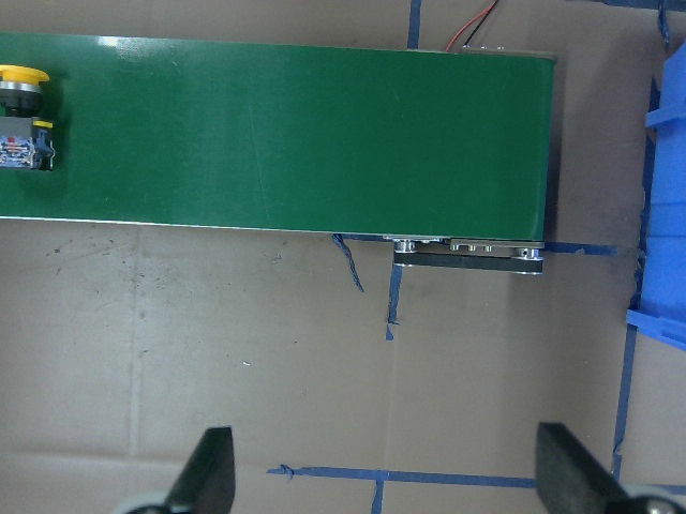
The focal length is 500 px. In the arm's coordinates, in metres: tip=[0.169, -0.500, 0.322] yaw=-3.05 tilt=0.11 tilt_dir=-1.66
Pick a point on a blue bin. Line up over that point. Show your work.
Blue bin: at (658, 316)
Spot straight below the gripper: (352, 315)
Gap right in the image ≈ 0.278 m
Gap up in the image ≈ -0.003 m
Image right, in the arm's axes = (cos(yaw), sin(yaw)) = (cos(-3.05), sin(-3.05)) = (-0.996, -0.091)
Image up, in the arm's axes = (-sin(yaw), cos(yaw)) = (0.091, -0.996)
Move = gap right * image right + gap up * image up = 0.278 * (-0.996, -0.091) + (-0.003) * (0.091, -0.996) = (-0.277, -0.022) m
Target = tip + move = (0.169, -0.500) + (-0.277, -0.022) = (-0.108, -0.522) m
Distance to move = sqrt((-0.277)^2 + (-0.022)^2) = 0.278 m
Lined up to begin with (within 0.02 m)? 0.278 >= 0.02, so no
